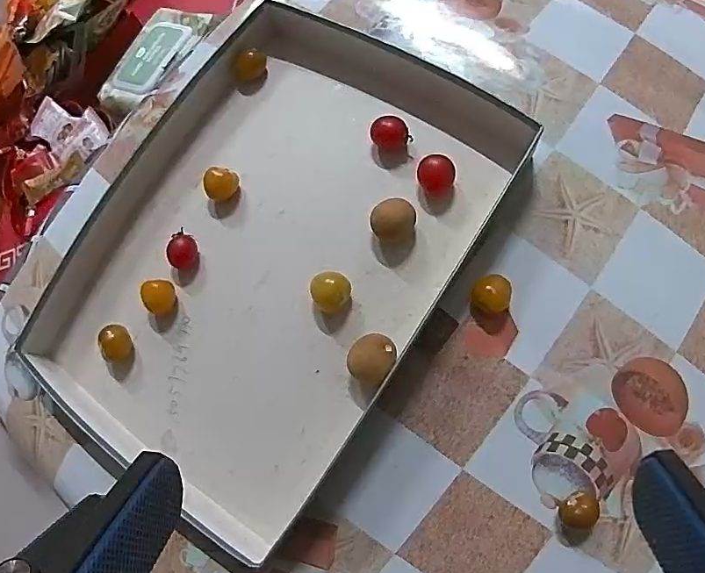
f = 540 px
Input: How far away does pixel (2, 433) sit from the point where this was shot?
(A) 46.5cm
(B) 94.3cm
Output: B
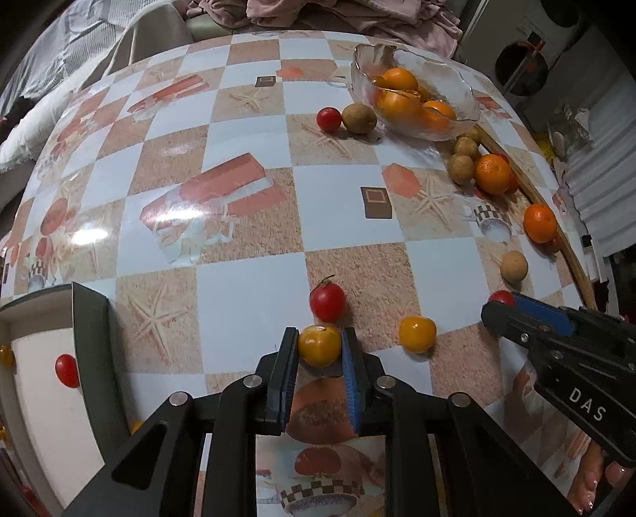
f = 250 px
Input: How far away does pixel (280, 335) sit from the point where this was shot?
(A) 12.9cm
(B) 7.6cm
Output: A
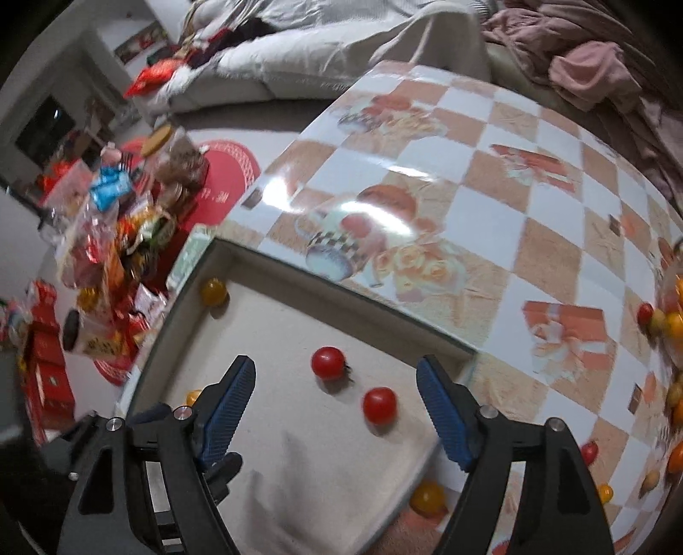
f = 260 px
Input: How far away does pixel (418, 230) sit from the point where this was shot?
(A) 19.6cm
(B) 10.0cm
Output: A
